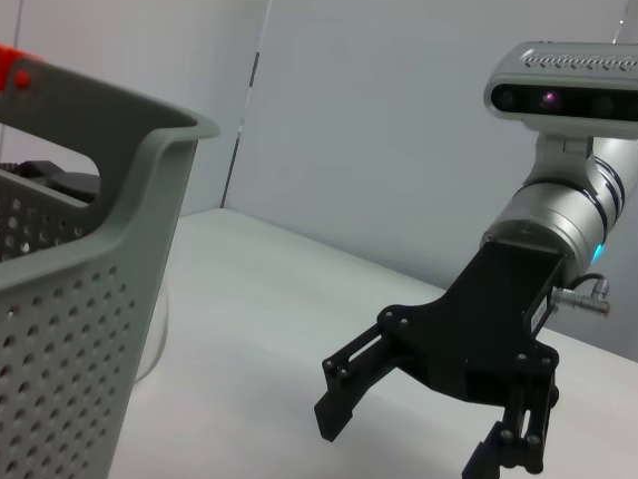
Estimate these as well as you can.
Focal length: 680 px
What distance separates the spot at (x=629, y=363) from the camera, in centimetres? Digits only.
72.9

Quick one: depth of the spot at (x=337, y=89), in centimetres? Digits only.
81.1

Range to the spot at (x=149, y=222), in centimetres? Digits only.
25.6

